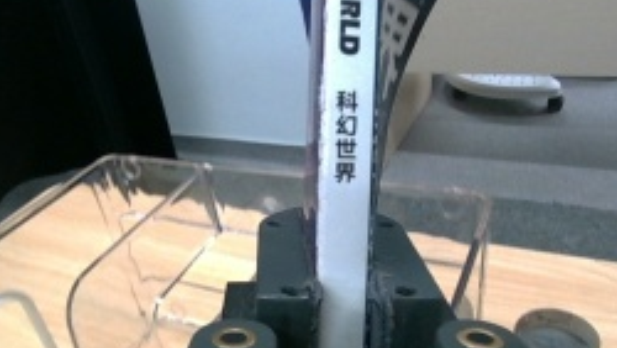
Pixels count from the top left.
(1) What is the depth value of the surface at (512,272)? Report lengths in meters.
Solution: 0.40 meters
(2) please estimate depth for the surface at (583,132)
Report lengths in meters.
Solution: 1.71 meters
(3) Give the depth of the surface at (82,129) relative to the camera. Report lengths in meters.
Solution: 1.83 meters
